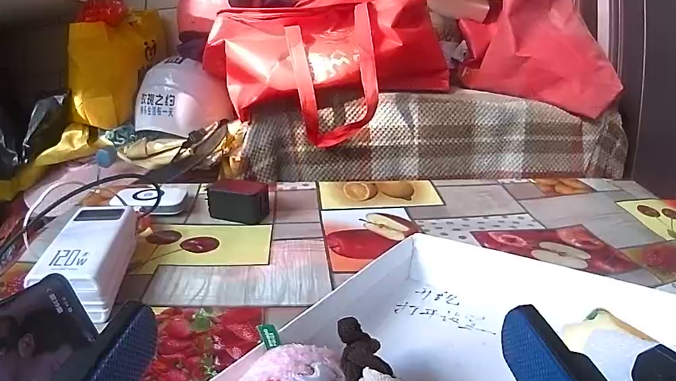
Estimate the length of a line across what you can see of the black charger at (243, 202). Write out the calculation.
Real size ≈ 7.3 cm
Edge pixels: (207, 198), (269, 205)
Apparent size = √((269 − 207)² + (205 − 198)²) = 62 px
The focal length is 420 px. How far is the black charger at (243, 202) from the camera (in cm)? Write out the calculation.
Depth = focal length × real size / apparent size = 420 × 7.3 / 62 = 49.5 cm
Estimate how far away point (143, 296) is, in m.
0.306
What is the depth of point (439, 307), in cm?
29.7
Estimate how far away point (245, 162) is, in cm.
70.0
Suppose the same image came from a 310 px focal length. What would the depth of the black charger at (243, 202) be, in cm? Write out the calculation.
Depth = focal length × real size / apparent size = 310 × 7.3 / 62 = 36.5 cm
